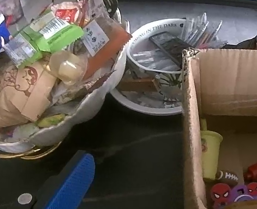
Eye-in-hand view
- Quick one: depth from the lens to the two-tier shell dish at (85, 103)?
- approximately 21.5 cm
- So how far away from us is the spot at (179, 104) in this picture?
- approximately 31.7 cm
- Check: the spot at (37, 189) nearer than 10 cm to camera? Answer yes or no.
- no
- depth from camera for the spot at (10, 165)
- approximately 32.7 cm
